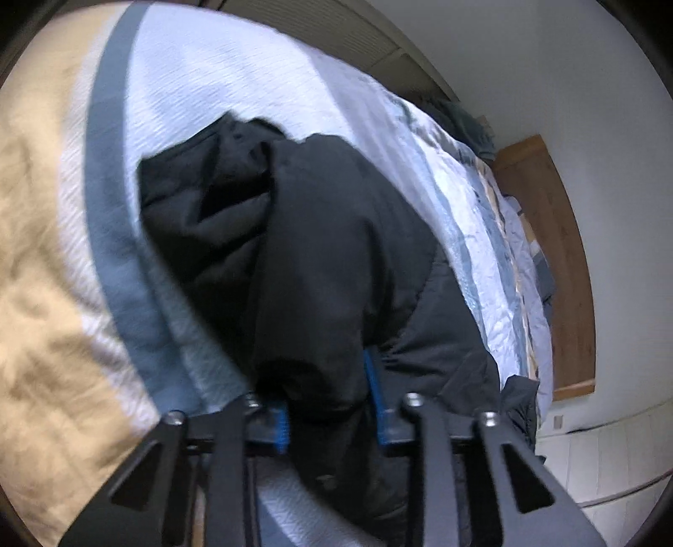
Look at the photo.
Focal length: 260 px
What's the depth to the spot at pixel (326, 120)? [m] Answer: 0.184
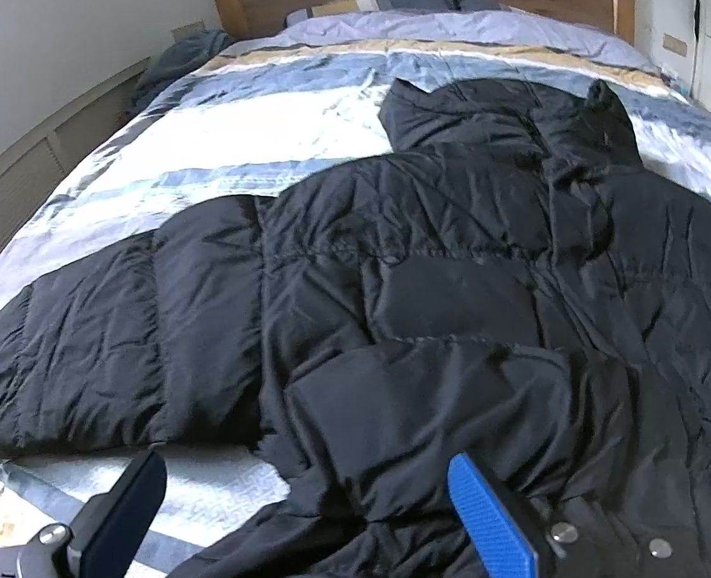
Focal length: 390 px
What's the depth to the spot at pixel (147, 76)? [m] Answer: 1.323
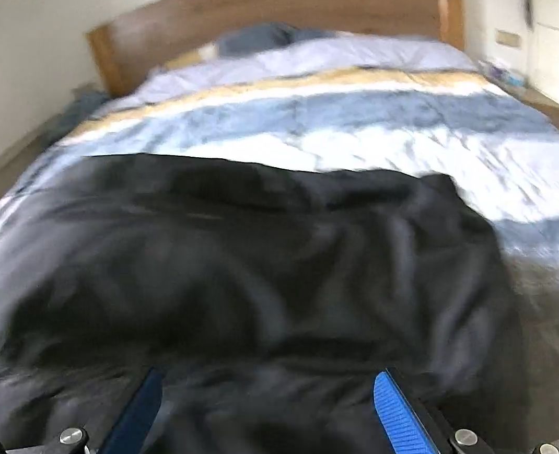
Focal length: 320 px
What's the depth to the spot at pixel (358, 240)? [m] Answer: 0.172
